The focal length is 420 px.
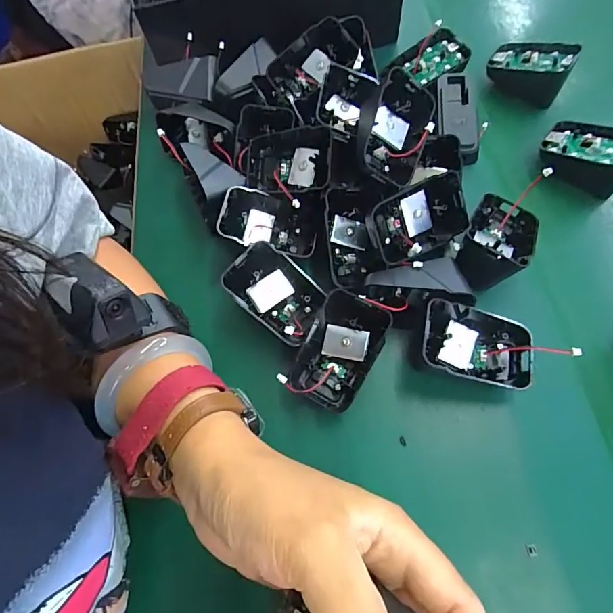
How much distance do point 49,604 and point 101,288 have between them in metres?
0.12

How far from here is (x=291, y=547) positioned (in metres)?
0.14

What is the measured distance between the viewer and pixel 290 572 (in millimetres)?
136

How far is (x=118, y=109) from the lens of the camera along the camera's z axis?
65.1cm

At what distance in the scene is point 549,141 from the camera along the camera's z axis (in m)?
0.33

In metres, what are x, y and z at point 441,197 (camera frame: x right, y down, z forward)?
(0.090, -0.073, 0.278)

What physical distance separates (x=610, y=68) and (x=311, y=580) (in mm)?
942

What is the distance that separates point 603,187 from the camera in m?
0.32

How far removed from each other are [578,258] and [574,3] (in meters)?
0.75

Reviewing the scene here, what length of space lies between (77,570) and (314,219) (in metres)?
0.24

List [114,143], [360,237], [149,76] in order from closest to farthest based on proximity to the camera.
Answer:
[360,237] → [149,76] → [114,143]

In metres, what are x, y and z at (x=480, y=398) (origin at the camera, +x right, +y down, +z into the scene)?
(0.113, 0.059, 0.269)

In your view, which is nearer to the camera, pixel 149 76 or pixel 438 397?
pixel 438 397

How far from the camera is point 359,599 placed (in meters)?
0.13

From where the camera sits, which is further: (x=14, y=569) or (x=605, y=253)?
(x=605, y=253)

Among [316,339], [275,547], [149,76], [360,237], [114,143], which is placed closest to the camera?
[275,547]

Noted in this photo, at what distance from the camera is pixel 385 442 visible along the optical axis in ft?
0.92

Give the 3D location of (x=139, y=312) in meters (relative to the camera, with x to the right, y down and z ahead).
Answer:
(-0.083, 0.003, 0.207)

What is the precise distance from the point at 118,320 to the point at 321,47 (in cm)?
27.5

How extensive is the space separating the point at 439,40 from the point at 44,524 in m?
0.42

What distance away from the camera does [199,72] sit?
36.4cm

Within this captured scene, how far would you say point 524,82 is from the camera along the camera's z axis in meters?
0.37
